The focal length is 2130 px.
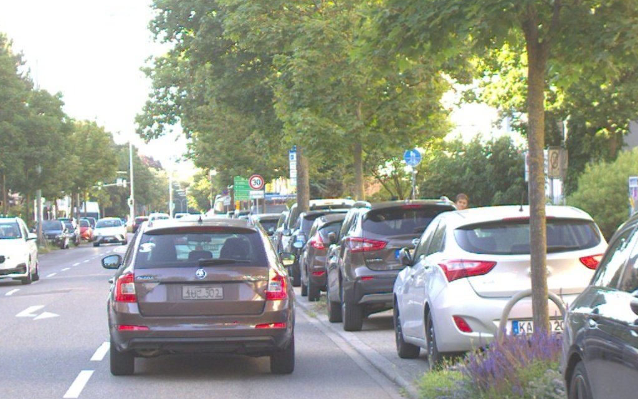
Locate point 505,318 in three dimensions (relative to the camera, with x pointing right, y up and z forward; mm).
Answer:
(1582, -1003, 18175)

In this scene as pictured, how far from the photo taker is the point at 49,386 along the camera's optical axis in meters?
18.5

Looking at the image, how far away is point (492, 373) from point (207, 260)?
4.23m

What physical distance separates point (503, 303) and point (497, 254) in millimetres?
444

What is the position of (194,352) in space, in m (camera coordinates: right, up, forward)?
(-1.10, -1.34, 18.72)

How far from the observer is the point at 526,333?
1815 centimetres

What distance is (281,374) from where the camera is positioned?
1967cm

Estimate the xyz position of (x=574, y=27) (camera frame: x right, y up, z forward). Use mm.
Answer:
(1920, 1282, 16181)

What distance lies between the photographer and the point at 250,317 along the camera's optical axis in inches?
734

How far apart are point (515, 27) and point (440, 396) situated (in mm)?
2785

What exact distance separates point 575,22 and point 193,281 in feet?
14.0

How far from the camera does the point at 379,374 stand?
1938 cm

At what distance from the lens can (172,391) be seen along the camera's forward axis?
1787 cm

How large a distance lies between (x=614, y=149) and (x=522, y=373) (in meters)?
51.3

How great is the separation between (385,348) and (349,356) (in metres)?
0.98

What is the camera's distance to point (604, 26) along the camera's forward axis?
16026 mm

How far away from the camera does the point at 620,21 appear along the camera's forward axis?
16.1 meters

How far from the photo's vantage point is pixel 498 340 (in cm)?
1822
